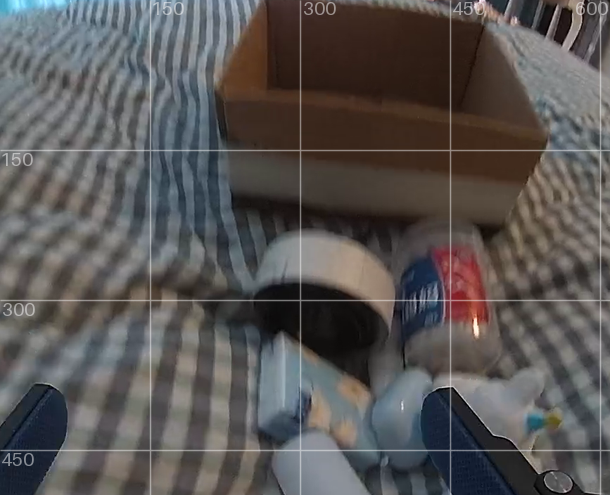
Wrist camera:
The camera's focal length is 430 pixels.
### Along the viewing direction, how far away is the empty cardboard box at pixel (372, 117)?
25.0 cm

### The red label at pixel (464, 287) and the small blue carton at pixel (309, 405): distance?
11.4 cm

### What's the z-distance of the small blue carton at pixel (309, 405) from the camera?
19.4 cm

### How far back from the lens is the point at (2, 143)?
25.8 cm

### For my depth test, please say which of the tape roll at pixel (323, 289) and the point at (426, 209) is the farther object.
the point at (426, 209)

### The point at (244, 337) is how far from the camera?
24.4 cm

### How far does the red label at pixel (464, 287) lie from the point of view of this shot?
24.1 cm

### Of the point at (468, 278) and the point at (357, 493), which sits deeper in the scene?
the point at (468, 278)

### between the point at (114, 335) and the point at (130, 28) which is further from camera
the point at (130, 28)

